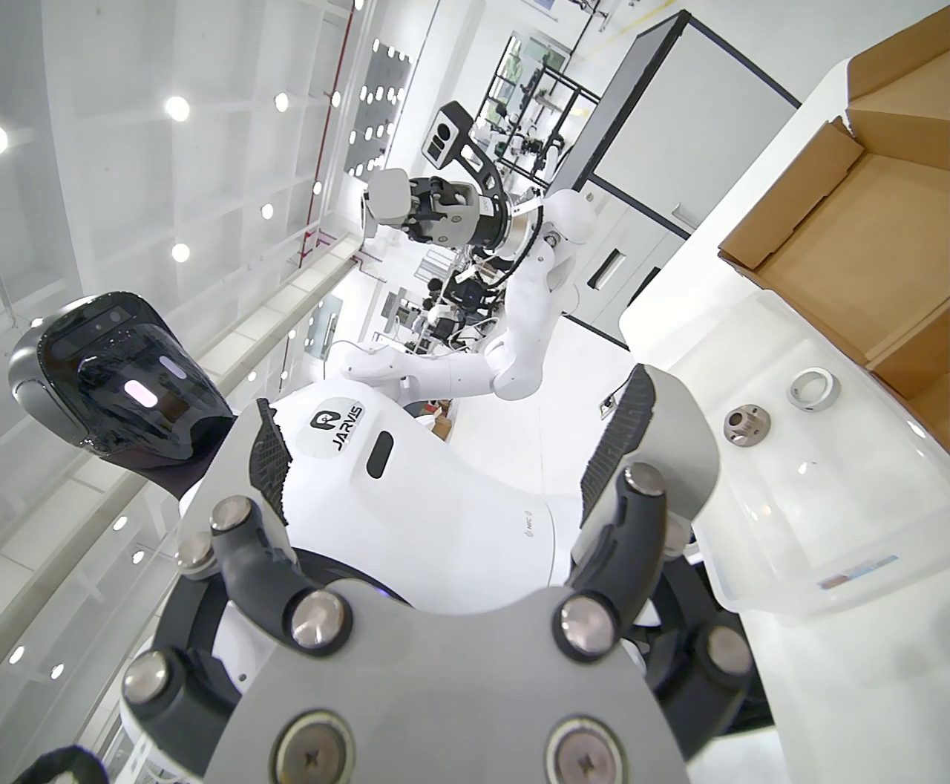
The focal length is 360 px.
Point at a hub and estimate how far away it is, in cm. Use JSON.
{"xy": [747, 428], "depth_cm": 42.0}
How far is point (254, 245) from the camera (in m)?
4.899
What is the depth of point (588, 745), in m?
0.043
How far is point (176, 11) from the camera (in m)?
2.824
